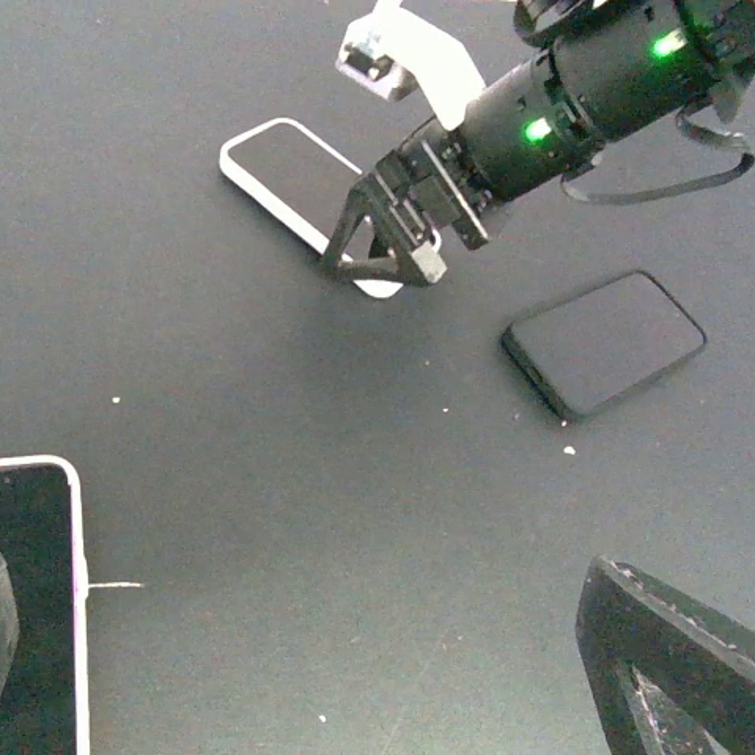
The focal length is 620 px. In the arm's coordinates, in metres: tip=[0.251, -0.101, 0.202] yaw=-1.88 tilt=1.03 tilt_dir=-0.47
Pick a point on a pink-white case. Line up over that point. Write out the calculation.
Pink-white case: pixel (40, 543)
Spot straight below the gripper: (183, 704)
Gap right in the picture ~ -0.068 m
Gap up in the picture ~ 0.059 m
Picture right, in the arm's axes = (cos(yaw), sin(yaw)) = (cos(-1.88), sin(-1.88)) = (-0.304, -0.953)
Picture up, in the arm's axes = (-sin(yaw), cos(yaw)) = (0.953, -0.304)
Move = gap right * picture right + gap up * picture up = -0.068 * (-0.304, -0.953) + 0.059 * (0.953, -0.304) = (0.077, 0.047) m
Goal = tip + move = (0.251, -0.101) + (0.077, 0.047) = (0.328, -0.054) m
Length of the move = sqrt(0.077**2 + 0.047**2) = 0.090 m
Lined up to begin with (within 0.02 m)? 0.090 >= 0.02, so no
